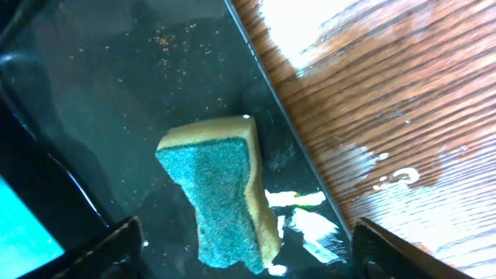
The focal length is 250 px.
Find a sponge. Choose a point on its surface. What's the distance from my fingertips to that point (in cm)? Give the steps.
Where the fingertips would meet: at (245, 230), depth ≈ 9.5 cm
Sponge: at (207, 154), depth ≈ 13.3 cm
Forward = object depth − fingertip depth = 13.3 − 9.5 = 3.8 cm
Right of the fingertips ≈ -2.0 cm
Down from the fingertips ≈ -2.6 cm
Straight-line distance = √(forward² + right² + down²) = √(3.8² + (-2.0)² + (-2.6)²) = 5.0 cm
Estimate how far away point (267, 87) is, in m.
0.141
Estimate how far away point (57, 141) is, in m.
0.187
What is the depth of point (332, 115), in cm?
14.0
